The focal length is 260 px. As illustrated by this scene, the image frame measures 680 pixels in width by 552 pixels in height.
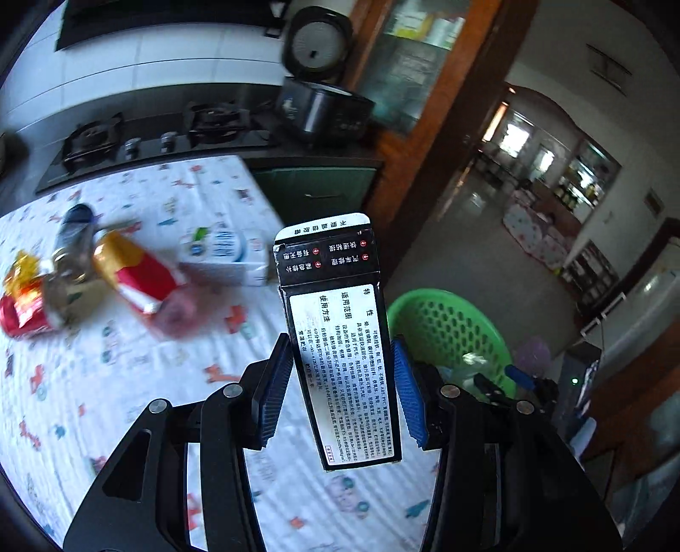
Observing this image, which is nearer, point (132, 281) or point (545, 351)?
point (132, 281)

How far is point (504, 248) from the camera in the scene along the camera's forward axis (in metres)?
2.681

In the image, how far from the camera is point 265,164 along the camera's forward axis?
2.052ft

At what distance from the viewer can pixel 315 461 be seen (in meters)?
0.196

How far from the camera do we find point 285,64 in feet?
2.184

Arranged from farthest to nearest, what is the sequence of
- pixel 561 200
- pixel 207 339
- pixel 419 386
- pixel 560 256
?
pixel 561 200
pixel 560 256
pixel 207 339
pixel 419 386

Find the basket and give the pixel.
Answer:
(468, 322)

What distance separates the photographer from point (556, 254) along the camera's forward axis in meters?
2.735

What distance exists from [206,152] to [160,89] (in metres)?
0.495

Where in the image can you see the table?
(128, 425)

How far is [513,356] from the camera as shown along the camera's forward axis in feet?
4.309

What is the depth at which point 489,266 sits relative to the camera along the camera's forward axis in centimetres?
220.9

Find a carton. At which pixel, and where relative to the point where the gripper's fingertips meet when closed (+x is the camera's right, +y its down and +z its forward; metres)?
(230, 254), offset (-0.128, -0.057, 0.149)

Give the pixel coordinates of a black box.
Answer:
[340, 340]

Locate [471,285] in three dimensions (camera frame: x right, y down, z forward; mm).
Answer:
(1013, 91, 1883)

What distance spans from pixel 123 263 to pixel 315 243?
22.5 cm

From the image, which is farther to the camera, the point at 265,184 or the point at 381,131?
the point at 381,131

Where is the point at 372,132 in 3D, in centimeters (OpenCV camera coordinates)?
(11.5, -54.2, 89.4)

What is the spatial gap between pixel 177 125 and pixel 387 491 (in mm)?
1010

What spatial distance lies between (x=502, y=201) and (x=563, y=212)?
130.1cm

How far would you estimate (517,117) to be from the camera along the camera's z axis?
357.4cm
